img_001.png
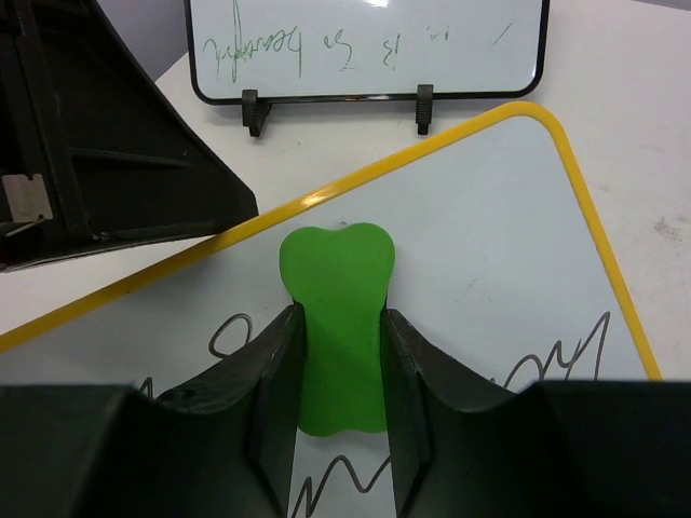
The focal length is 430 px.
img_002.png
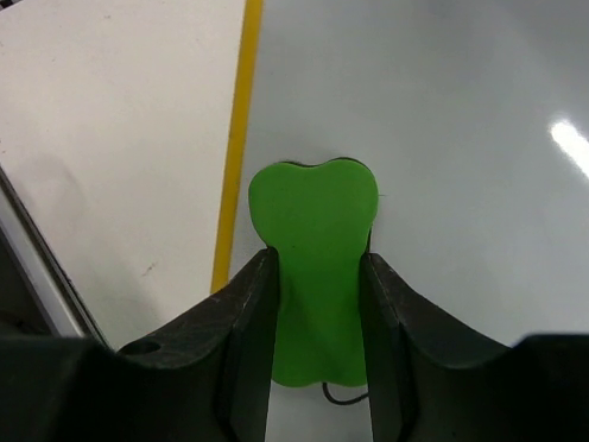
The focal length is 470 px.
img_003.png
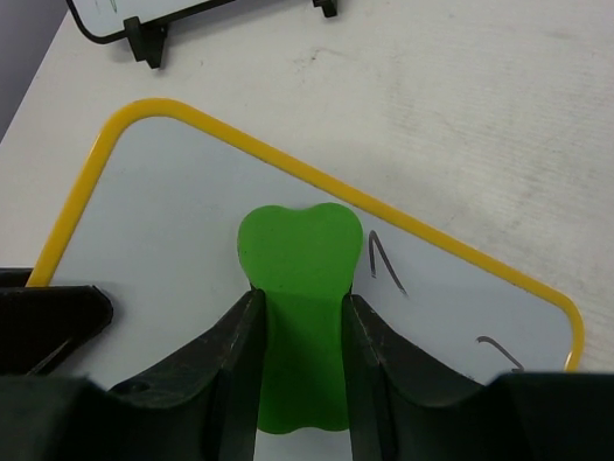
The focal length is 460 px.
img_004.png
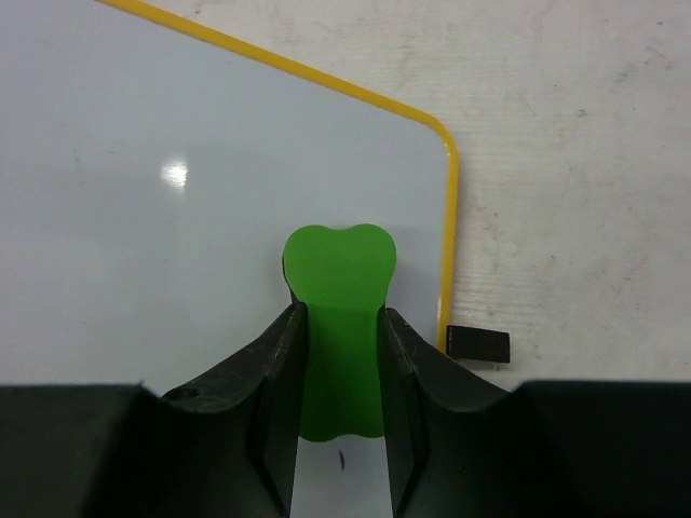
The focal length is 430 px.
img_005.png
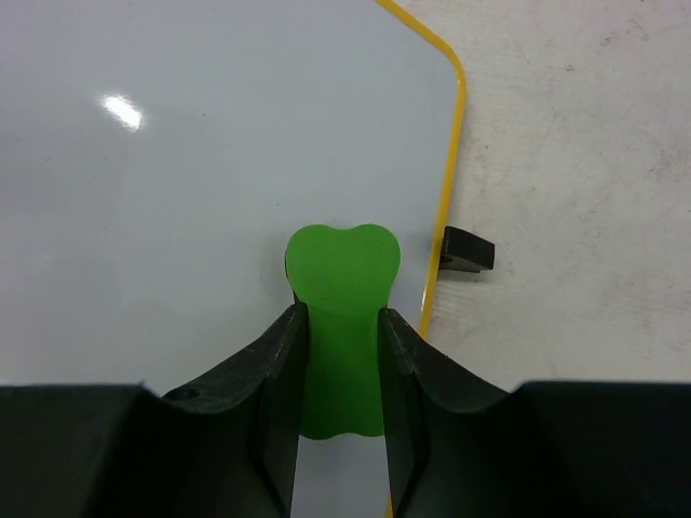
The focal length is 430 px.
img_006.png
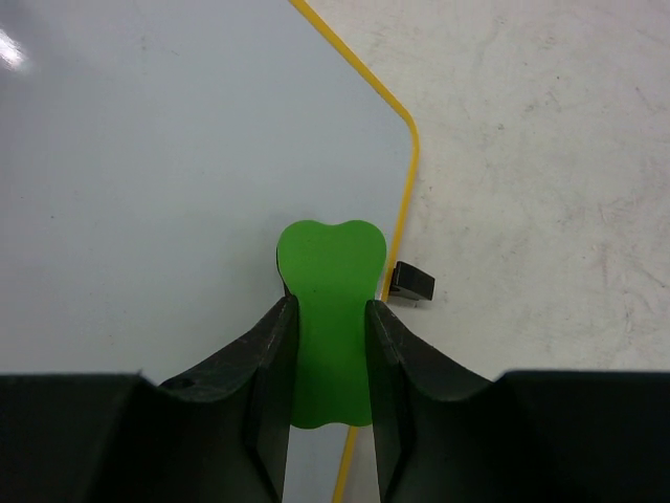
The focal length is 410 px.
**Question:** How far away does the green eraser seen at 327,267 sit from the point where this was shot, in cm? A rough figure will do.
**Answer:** 14cm, roughly.

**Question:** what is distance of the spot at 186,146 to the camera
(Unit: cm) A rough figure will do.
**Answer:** 23cm or so.

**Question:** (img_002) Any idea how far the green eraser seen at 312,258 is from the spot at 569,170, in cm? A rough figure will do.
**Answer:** Roughly 8cm.

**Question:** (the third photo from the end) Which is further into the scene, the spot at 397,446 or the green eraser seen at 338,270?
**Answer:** The green eraser seen at 338,270, by depth.

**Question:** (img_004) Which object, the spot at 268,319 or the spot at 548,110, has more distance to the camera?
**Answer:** Probably the spot at 548,110.

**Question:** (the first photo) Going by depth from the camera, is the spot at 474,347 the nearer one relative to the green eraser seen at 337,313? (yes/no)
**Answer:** No.

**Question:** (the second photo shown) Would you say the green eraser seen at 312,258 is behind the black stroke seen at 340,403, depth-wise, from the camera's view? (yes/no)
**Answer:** No.

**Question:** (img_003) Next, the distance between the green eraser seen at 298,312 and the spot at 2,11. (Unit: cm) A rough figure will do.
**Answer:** It comes to 49cm.

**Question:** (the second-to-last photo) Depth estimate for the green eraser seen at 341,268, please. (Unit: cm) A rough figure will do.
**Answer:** That's 14cm.

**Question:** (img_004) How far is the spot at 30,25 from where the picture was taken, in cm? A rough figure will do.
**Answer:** Looks like 14cm.

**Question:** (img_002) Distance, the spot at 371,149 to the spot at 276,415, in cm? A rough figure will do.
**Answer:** Straight line: 10cm.

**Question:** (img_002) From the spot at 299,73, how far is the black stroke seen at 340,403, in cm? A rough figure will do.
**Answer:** 11cm or so.

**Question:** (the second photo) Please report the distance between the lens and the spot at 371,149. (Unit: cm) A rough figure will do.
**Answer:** That's 14cm.

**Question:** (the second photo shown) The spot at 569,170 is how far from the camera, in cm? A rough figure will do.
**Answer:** Depth: 13cm.

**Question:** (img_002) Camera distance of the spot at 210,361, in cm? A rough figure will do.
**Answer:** Estimated at 6cm.

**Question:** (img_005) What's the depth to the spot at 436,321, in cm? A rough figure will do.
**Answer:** 21cm from the camera.

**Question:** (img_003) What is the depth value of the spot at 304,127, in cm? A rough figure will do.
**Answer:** About 31cm from the camera.

